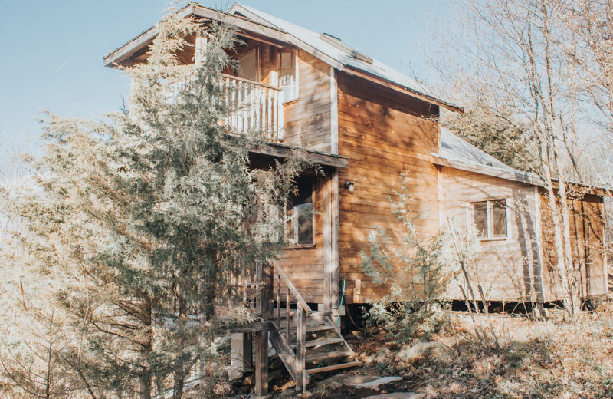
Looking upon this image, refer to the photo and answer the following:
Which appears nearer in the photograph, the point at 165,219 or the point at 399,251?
the point at 165,219

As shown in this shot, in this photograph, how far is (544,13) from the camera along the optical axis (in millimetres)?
9531

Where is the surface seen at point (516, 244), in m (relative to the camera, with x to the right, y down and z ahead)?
(4.69, 1.00, 10.50)

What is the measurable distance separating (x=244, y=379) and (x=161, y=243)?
4.54 meters

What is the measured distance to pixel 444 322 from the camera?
8.40 metres

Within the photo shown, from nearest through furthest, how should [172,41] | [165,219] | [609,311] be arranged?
[165,219] < [172,41] < [609,311]

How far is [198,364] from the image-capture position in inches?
244

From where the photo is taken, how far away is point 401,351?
26.9 feet

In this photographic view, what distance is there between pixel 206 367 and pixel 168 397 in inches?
49.1

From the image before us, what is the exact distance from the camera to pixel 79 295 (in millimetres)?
6062

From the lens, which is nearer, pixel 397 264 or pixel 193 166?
pixel 193 166

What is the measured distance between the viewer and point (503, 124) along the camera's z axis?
10805 mm

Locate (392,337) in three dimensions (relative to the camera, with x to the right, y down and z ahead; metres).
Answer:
(1.69, 2.71, 9.20)

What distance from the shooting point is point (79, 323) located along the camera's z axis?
5996mm

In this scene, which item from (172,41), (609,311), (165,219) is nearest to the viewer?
(165,219)

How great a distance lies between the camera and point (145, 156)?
6027mm

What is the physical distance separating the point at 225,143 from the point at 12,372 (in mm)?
4039

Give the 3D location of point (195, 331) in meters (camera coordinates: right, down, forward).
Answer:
(-1.41, 1.66, 5.93)

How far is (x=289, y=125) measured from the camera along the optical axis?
11.0 metres

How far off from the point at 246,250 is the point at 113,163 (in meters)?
2.14

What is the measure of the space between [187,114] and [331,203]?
13.8 ft

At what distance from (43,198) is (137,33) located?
5.28 metres

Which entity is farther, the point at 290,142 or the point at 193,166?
the point at 290,142
